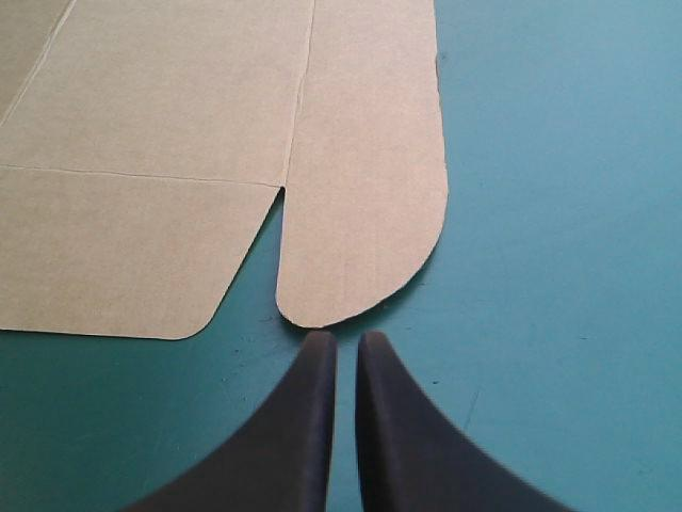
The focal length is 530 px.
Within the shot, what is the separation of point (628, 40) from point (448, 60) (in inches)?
5.38

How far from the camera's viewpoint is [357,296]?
0.893 feet

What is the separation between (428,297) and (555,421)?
8.0 centimetres

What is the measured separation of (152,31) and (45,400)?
260 millimetres

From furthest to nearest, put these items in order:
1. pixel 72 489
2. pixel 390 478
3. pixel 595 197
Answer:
1. pixel 595 197
2. pixel 72 489
3. pixel 390 478

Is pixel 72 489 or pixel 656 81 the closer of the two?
pixel 72 489

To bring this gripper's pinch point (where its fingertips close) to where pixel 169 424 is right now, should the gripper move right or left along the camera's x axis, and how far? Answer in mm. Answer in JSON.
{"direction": "left", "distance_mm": 78}

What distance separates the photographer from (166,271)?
0.909ft

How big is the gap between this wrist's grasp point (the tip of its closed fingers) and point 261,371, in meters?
0.139

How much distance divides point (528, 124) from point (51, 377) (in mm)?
308

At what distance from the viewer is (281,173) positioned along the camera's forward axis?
0.316 meters

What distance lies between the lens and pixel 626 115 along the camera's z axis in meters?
0.349

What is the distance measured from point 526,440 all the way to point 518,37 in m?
0.287

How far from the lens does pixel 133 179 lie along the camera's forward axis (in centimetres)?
31.0

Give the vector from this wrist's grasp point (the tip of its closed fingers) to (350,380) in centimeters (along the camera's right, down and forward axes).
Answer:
(0.3, 3.7, 12.2)

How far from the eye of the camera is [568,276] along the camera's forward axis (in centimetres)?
28.2

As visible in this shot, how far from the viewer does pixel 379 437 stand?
7.8 centimetres

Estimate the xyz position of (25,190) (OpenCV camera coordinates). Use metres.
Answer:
(-0.180, -0.023, 0.304)

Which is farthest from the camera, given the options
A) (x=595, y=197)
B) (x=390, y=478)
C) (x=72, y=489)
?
(x=595, y=197)

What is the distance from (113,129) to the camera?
1.085ft

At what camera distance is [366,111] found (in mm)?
350

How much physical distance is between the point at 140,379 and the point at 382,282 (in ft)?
0.415

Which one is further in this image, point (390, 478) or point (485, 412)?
point (485, 412)

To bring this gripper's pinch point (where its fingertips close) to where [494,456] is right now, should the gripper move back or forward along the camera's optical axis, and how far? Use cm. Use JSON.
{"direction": "forward", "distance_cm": 11.0}

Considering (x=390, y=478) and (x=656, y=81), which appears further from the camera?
(x=656, y=81)

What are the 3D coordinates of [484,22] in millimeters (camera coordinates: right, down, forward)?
(109, -158, 402)

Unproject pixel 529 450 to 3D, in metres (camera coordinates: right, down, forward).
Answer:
(0.083, 0.097, 0.234)
